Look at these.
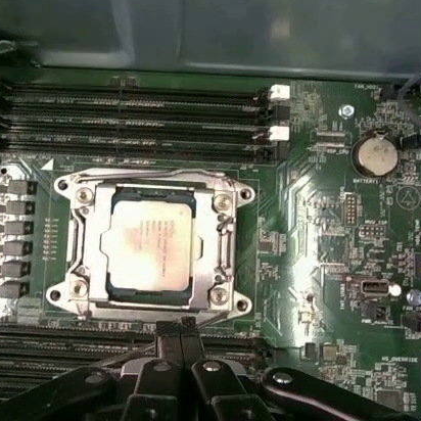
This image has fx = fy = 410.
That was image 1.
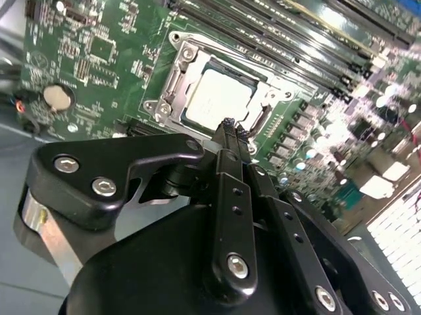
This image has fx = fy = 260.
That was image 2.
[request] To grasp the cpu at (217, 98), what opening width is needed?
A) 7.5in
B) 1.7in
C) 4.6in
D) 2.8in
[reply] B) 1.7in
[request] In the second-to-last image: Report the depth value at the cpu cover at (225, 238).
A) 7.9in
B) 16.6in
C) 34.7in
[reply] A) 7.9in
